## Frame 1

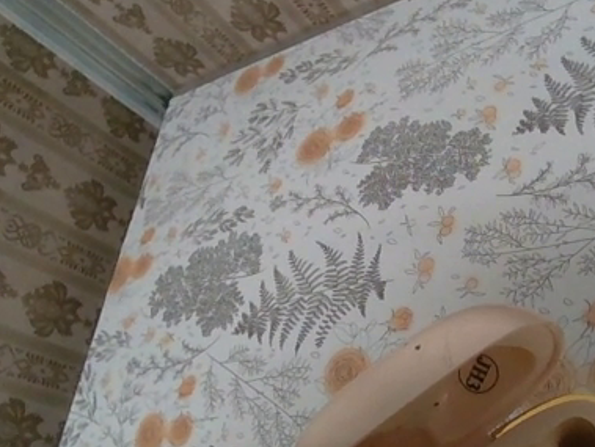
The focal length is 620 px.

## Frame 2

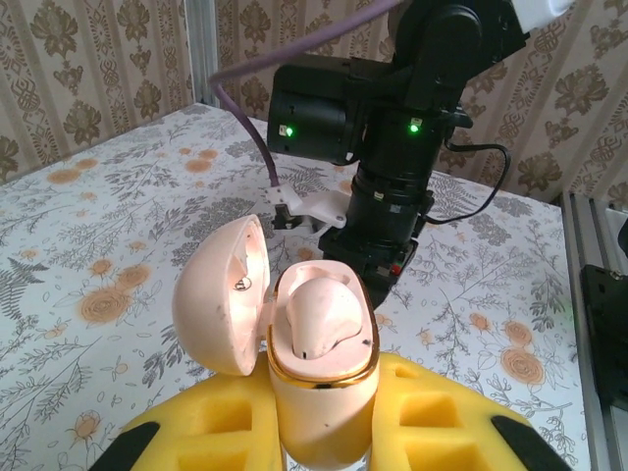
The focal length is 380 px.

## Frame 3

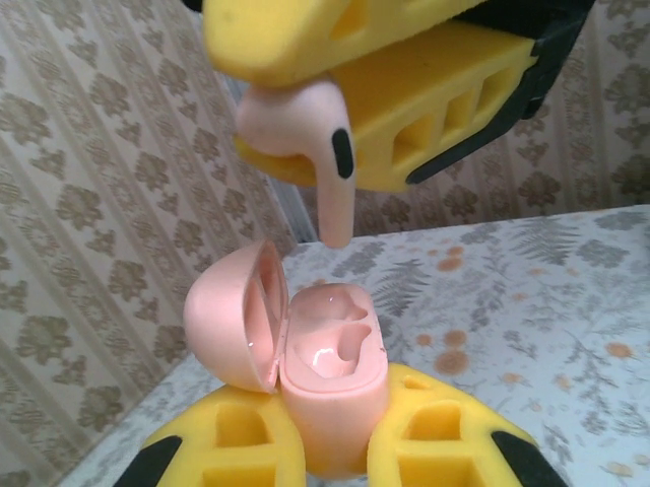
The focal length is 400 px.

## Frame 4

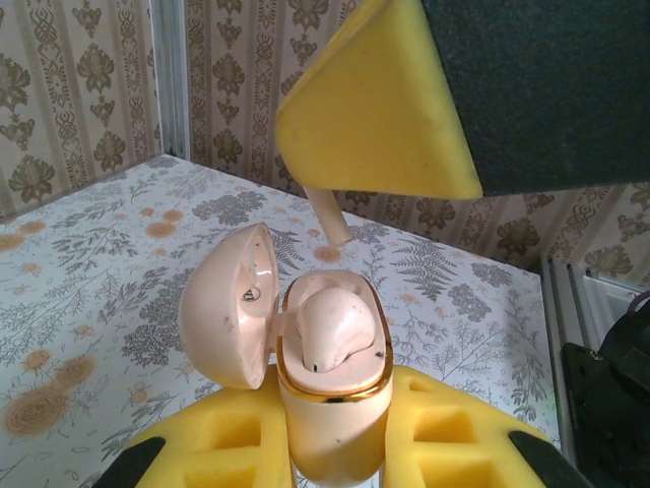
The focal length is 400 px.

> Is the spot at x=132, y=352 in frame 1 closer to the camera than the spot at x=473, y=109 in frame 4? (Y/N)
N
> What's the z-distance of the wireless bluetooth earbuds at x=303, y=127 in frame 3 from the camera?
2.2in
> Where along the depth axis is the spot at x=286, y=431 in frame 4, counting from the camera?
2.5in
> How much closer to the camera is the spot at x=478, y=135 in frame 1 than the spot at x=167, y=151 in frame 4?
13.4in
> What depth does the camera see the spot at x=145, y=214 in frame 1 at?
29.2in
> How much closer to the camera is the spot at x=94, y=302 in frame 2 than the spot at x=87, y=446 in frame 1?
9.5in
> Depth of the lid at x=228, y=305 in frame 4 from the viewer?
2.5in
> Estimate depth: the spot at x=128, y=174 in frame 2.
21.7in
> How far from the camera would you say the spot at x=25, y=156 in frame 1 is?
29.8in
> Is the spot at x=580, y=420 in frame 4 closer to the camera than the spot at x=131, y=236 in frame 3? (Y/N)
Y
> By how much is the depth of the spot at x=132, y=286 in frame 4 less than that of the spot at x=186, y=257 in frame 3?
11.2in
